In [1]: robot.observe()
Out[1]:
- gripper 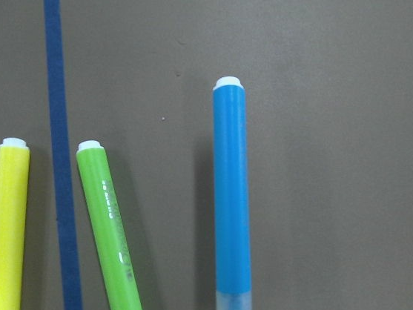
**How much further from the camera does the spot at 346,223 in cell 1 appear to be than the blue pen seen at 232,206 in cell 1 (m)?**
About 0.047 meters.

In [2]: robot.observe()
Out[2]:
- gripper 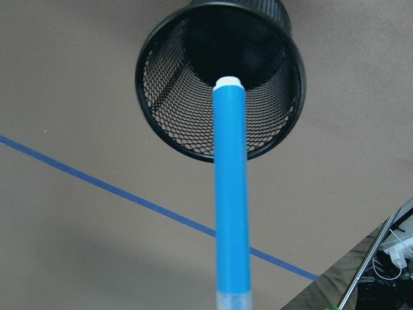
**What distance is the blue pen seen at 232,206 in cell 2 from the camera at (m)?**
About 0.134 meters.

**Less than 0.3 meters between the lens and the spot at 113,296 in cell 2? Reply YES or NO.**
NO.

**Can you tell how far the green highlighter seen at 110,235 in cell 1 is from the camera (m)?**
About 0.175 meters.

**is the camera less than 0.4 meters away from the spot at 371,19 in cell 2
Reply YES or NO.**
YES.

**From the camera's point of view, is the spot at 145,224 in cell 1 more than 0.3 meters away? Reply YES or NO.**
NO.

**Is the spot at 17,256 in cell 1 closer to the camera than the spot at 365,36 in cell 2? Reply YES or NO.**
YES.

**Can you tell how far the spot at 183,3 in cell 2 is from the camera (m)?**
About 0.246 meters.

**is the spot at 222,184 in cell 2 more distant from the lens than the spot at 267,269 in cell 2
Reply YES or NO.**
NO.

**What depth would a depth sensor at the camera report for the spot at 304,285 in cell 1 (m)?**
About 0.184 meters.

